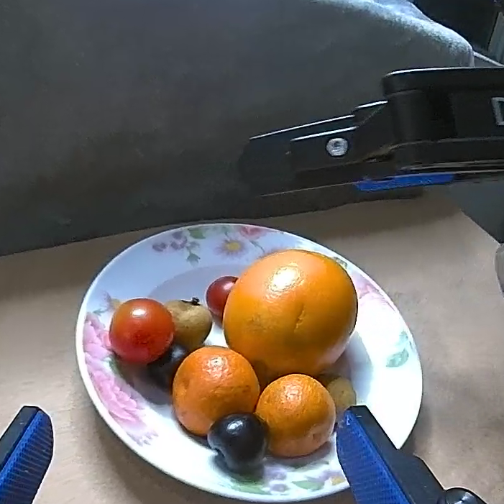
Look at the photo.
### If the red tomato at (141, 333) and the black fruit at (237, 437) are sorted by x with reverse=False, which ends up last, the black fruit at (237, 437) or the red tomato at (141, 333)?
The black fruit.

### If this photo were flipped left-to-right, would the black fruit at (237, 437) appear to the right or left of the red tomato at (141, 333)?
Left.

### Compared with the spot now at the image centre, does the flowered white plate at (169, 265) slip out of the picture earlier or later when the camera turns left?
Later.

